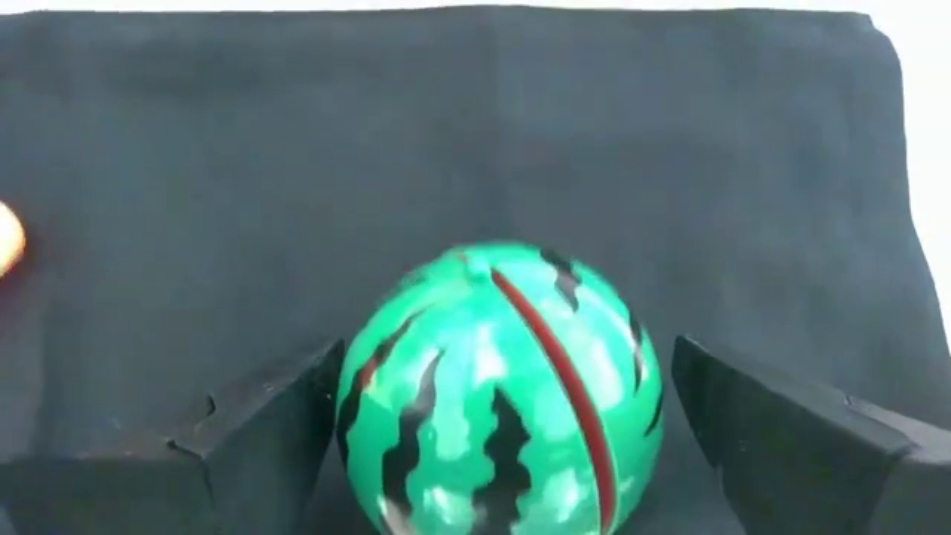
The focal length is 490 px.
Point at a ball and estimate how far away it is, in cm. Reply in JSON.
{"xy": [498, 394], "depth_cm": 7.2}
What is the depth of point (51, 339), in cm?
11.4
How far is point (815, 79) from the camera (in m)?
0.142
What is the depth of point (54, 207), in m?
0.118
